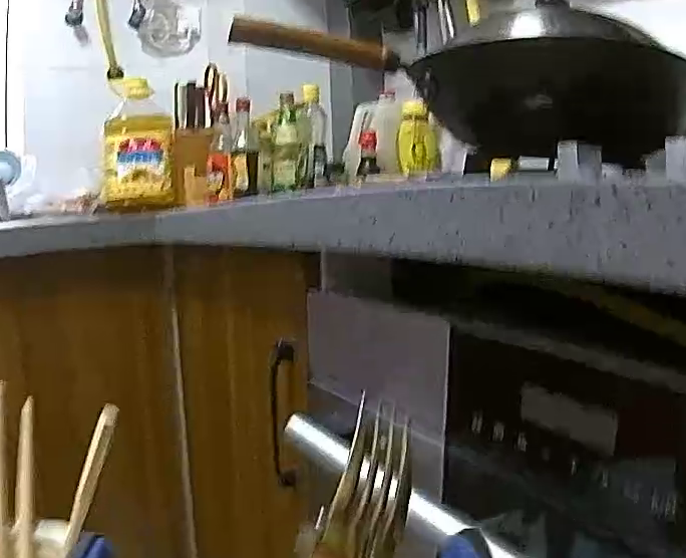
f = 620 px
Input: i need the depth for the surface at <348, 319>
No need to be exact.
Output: 19 in
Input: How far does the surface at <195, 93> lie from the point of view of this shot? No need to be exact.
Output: 52 in
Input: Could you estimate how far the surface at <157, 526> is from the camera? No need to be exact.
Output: 38 in
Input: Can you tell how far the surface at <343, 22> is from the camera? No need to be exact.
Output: 54 in
